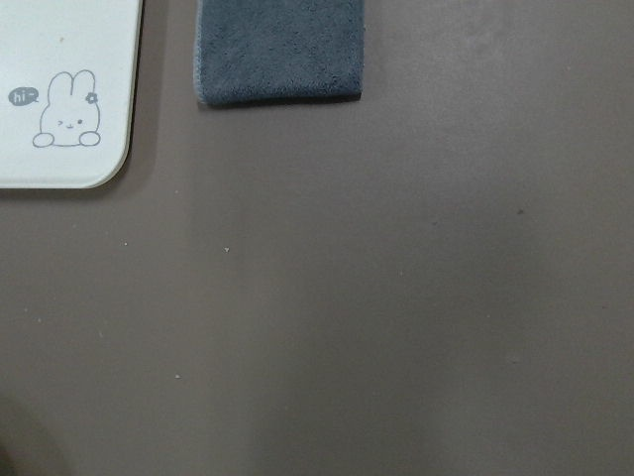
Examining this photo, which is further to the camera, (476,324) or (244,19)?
(244,19)

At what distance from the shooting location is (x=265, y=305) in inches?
12.50

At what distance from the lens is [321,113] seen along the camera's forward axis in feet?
1.08

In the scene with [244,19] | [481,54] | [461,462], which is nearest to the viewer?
[461,462]

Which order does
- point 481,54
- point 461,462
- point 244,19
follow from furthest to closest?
point 244,19, point 481,54, point 461,462

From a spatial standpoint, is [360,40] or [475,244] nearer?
[475,244]

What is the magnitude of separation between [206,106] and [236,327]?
0.542 feet

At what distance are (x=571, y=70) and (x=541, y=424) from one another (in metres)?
0.23

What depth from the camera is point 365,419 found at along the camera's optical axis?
29.7 cm

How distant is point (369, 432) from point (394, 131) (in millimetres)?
202

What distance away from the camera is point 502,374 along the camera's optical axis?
28.7 centimetres

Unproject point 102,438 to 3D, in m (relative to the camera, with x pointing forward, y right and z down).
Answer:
(0.325, -0.154, 0.144)

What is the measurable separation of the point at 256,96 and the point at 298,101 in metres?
0.03

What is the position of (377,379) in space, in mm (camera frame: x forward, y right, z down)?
(299, 39, 93)

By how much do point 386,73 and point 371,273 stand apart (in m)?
0.14

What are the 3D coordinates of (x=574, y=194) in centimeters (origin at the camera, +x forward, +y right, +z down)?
(29.2, 16.3, -2.7)

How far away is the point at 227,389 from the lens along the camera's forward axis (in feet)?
1.03

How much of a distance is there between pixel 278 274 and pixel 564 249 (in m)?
0.19

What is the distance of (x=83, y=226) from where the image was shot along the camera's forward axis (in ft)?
1.15

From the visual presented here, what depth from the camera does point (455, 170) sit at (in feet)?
1.01

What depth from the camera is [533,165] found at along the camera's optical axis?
11.76 inches

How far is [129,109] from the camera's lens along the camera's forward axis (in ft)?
1.14
